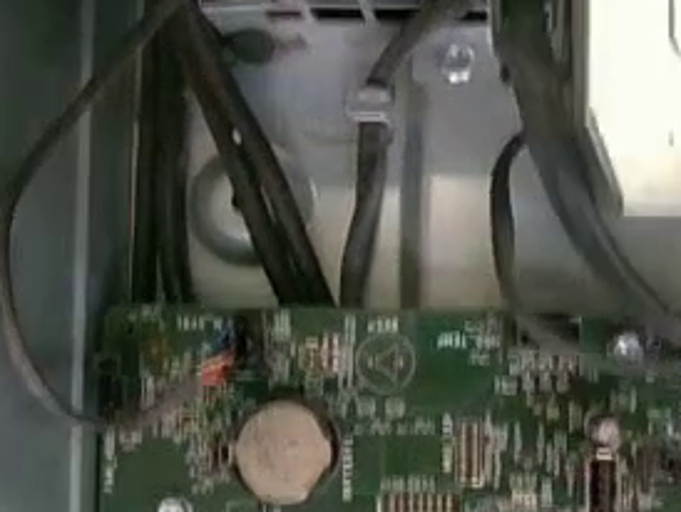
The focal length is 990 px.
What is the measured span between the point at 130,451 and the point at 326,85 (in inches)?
3.62

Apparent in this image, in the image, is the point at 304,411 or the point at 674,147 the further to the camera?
the point at 304,411

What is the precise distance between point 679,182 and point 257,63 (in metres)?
0.13

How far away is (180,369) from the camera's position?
214mm

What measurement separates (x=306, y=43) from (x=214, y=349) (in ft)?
0.24

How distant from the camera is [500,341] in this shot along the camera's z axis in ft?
0.67

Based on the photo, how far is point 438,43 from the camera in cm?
22.2

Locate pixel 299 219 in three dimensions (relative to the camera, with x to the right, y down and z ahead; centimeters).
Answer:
(-0.9, -0.8, 22.5)

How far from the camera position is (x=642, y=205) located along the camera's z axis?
0.406ft

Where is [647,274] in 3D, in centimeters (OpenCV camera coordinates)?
(6.8, 0.4, 21.4)

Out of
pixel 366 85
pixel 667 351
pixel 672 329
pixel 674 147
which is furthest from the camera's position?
pixel 366 85

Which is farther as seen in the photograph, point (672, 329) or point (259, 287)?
point (259, 287)

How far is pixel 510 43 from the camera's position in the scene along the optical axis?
14.4 cm

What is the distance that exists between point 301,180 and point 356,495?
0.07 metres

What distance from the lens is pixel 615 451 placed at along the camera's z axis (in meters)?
0.19

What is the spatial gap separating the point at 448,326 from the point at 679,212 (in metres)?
0.09

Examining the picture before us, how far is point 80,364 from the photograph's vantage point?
21.0 cm

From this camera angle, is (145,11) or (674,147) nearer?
(674,147)

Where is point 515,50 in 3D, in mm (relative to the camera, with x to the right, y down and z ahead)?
(25, -29, 142)

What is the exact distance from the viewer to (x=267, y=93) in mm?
235

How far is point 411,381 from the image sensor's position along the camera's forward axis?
0.678 feet

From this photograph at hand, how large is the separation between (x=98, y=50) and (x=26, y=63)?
0.03 meters

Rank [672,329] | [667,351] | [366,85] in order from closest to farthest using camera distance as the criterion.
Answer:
[672,329] → [667,351] → [366,85]
